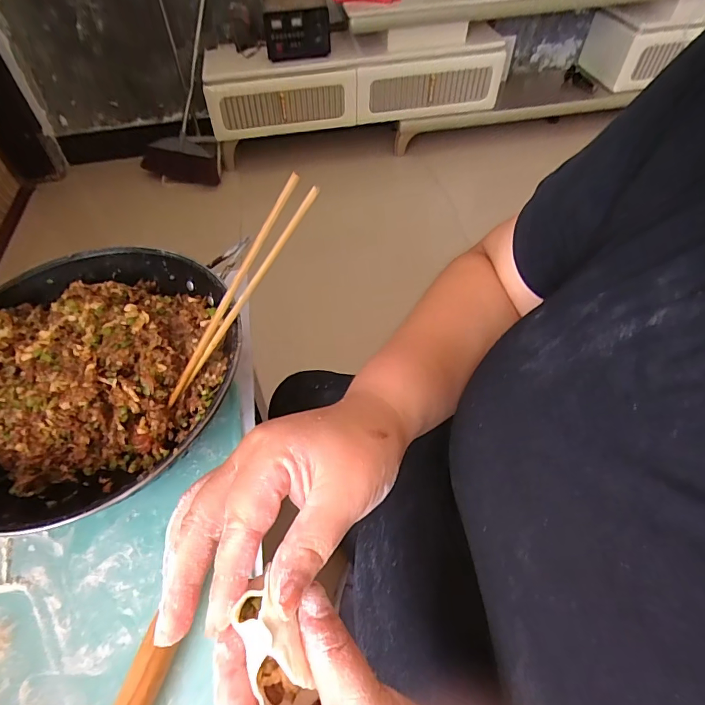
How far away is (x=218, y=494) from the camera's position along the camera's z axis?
181 millimetres

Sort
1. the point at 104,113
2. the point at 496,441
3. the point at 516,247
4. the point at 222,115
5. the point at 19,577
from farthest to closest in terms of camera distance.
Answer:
the point at 104,113, the point at 222,115, the point at 19,577, the point at 516,247, the point at 496,441

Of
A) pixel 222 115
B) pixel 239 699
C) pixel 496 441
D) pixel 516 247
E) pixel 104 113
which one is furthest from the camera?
pixel 104 113

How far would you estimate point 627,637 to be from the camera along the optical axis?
13.5 centimetres

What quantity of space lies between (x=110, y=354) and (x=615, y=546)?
0.431 m

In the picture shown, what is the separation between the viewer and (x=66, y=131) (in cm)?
205.5

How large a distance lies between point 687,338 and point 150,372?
0.413m

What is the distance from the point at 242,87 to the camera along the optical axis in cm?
171.6

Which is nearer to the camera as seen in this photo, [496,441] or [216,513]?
[216,513]

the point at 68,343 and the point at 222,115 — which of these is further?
the point at 222,115

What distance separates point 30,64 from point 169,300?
217.5 centimetres

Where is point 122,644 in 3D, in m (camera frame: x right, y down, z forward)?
(-0.184, 0.235, 0.310)

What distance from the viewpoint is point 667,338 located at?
165mm

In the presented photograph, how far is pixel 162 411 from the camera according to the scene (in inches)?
16.67

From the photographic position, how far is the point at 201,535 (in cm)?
17.2

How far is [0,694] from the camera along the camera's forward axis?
0.945 feet

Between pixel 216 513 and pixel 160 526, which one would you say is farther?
pixel 160 526

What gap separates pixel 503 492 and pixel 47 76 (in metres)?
2.588

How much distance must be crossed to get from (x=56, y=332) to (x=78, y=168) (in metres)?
2.132

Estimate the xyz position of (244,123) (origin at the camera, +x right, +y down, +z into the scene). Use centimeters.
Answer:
(-45.6, -92.8, 184.6)

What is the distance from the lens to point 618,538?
149 millimetres

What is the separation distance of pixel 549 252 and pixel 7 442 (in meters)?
0.472

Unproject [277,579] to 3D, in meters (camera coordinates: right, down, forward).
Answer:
(-0.030, 0.091, 0.160)
